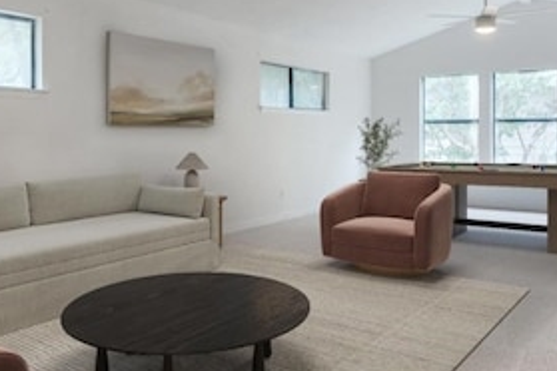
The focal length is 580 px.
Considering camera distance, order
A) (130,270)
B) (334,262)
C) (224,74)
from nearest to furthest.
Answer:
(130,270)
(334,262)
(224,74)

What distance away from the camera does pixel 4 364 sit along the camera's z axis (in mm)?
1735

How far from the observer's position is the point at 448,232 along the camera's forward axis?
492 centimetres

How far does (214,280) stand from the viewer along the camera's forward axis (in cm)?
336

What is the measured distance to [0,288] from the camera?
3.40 metres

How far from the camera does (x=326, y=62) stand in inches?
340

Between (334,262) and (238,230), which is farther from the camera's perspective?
(238,230)

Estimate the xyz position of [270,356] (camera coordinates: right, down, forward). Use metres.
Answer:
(-0.05, 0.89, 3.17)

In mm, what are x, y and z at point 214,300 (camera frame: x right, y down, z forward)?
(-331, 572, 3012)

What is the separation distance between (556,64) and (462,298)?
567 cm

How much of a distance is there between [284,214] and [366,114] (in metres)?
3.01

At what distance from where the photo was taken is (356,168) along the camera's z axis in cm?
965

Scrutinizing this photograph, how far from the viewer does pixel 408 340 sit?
3449mm

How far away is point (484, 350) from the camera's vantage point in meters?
3.34

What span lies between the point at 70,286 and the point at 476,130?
7.20 meters

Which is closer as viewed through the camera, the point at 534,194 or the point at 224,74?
the point at 224,74

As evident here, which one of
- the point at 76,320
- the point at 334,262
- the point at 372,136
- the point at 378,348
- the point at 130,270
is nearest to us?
the point at 76,320

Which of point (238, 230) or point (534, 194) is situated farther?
point (534, 194)

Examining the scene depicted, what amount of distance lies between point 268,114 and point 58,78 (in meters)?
3.12

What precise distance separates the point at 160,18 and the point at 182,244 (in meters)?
2.46

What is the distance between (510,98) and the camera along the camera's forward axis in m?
8.91

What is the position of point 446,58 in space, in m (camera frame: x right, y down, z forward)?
(2.70, -2.08, 9.30)

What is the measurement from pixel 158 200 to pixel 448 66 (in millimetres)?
6074
